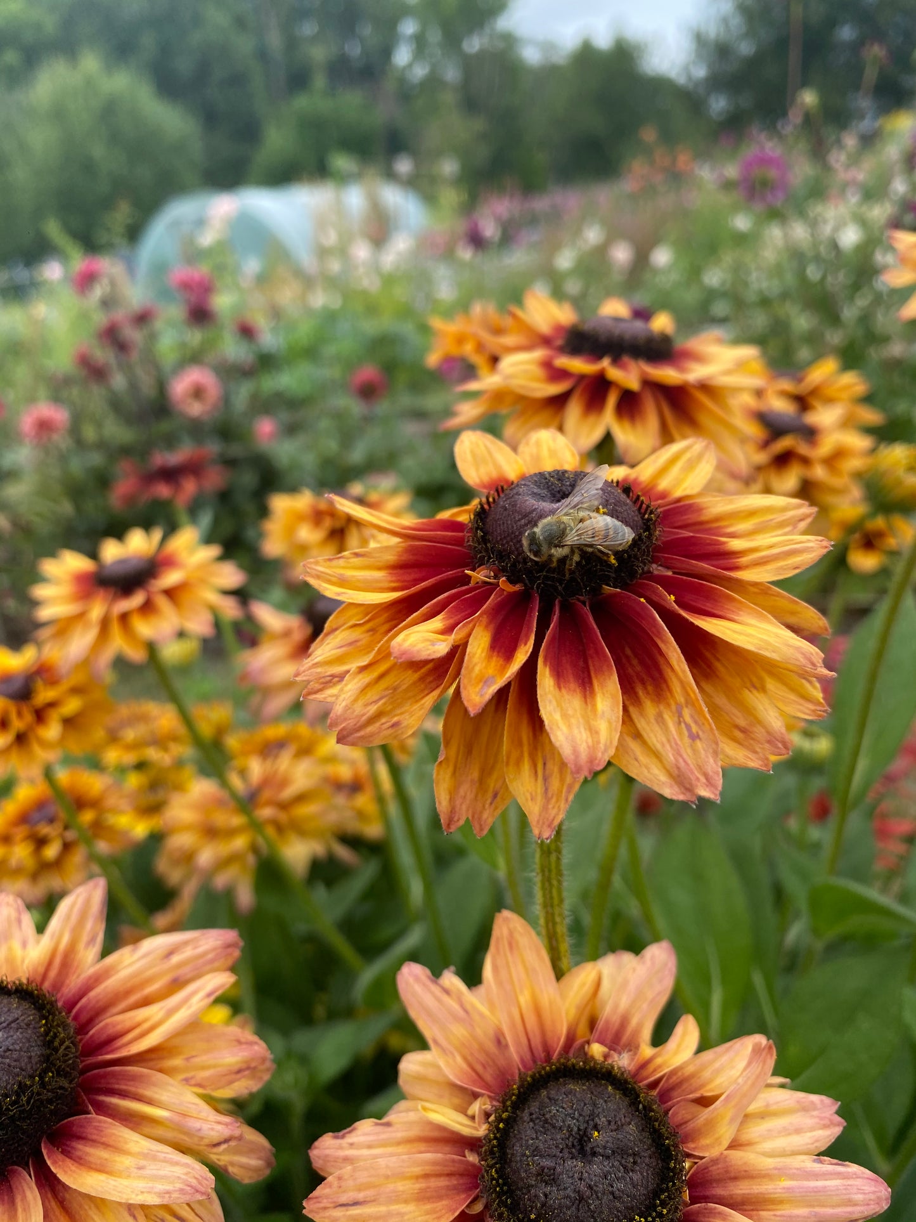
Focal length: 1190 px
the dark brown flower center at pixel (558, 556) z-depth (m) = 0.152
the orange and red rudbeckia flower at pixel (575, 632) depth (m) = 0.154
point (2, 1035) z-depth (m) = 0.149
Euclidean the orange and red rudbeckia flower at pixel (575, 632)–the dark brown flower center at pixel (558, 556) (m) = 0.010
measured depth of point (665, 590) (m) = 0.157
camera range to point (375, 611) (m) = 0.161
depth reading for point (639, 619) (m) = 0.153
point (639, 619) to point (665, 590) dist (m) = 0.007
